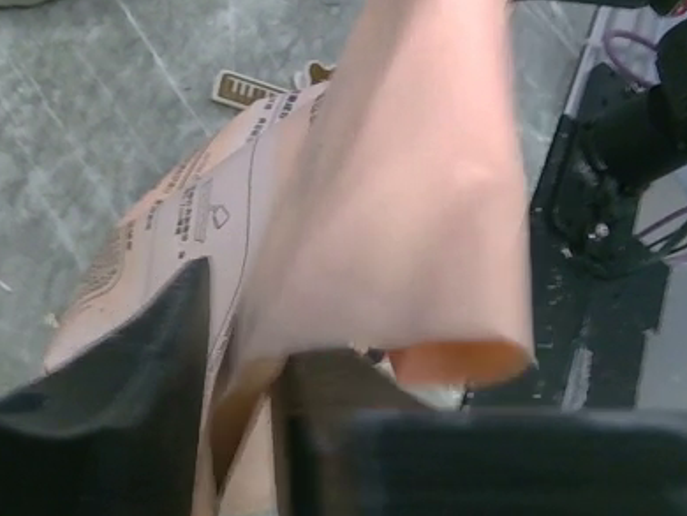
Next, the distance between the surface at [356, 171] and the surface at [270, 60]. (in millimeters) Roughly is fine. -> 342 millimeters.
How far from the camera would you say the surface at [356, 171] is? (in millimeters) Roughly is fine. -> 114 millimeters.
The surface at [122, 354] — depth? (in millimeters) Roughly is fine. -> 92 millimeters.
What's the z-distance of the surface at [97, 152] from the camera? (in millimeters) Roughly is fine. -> 351 millimeters.
